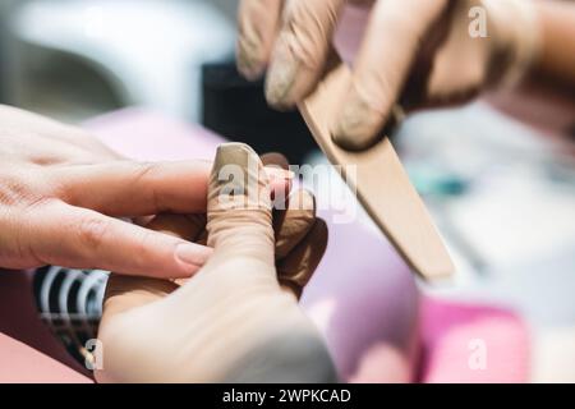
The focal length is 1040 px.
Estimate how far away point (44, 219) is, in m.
0.612
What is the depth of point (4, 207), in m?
0.633
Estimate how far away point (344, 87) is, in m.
0.670
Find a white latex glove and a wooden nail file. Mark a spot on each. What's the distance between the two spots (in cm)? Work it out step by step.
White latex glove: pixel (224, 294), depth ~ 51.6 cm
Wooden nail file: pixel (378, 183), depth ~ 61.9 cm
Difference across the image ~ 10.3 cm
Depth difference = 61.9 - 51.6 = 10.3 cm
Straight-line distance = sqrt(difference across the image**2 + depth difference**2) = sqrt(10.3**2 + 10.3**2) = 14.6 cm
